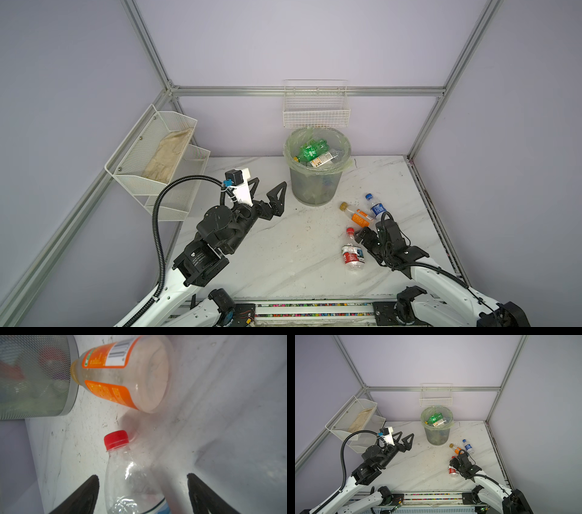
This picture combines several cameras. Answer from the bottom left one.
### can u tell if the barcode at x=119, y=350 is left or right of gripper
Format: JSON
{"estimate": "left"}

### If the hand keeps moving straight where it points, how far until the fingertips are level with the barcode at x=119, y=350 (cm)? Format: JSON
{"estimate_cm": 2.7}

